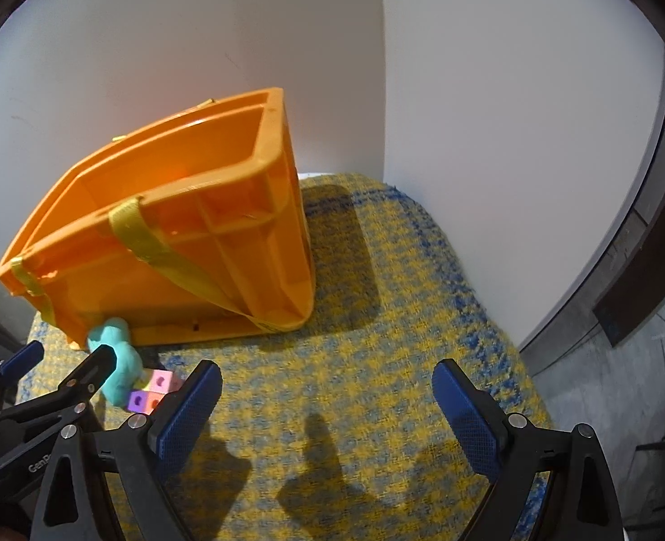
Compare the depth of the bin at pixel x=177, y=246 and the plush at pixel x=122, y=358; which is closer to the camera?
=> The bin.
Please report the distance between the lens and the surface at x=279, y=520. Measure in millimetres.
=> 121 millimetres.
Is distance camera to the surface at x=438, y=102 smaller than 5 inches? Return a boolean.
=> False
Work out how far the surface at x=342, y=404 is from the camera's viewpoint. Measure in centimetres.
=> 17.6 centimetres.
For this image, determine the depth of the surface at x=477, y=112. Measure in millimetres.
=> 181 millimetres.
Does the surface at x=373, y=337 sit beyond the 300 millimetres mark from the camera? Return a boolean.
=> False
